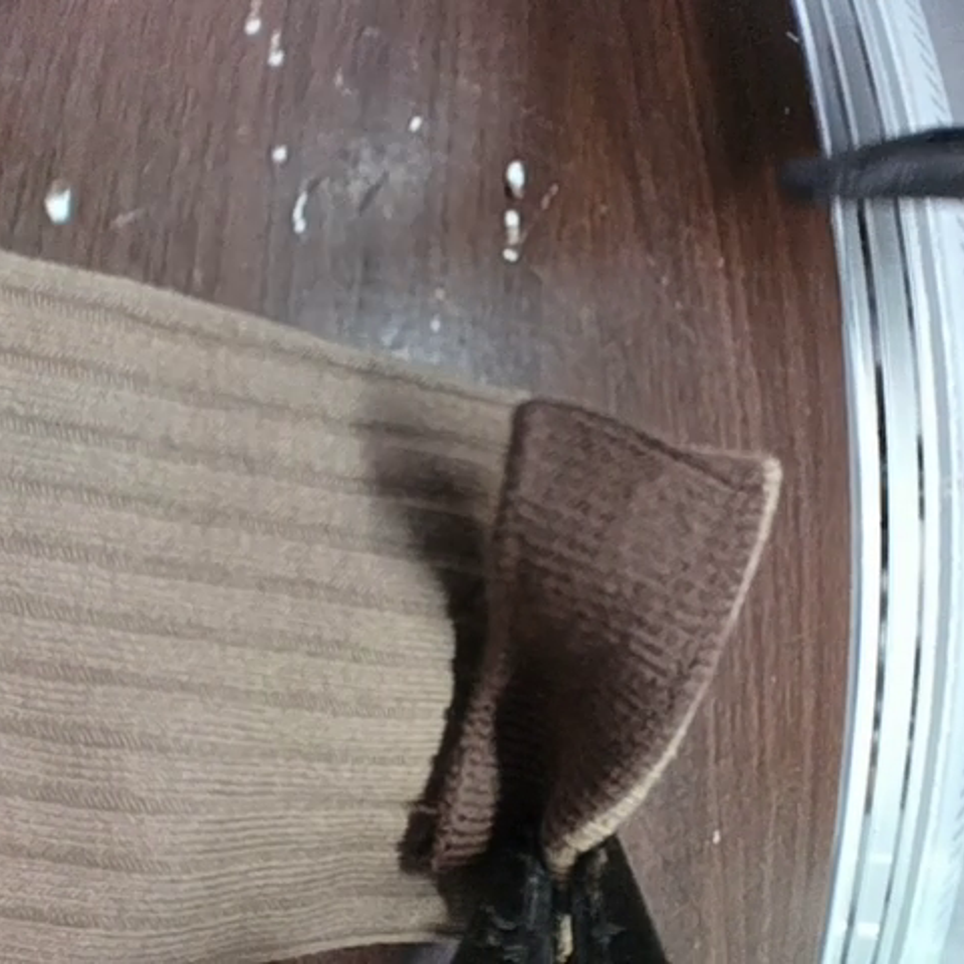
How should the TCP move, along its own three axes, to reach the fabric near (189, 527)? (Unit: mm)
Left 40 mm, up 57 mm, back 5 mm.
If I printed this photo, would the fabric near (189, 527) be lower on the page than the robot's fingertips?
No.
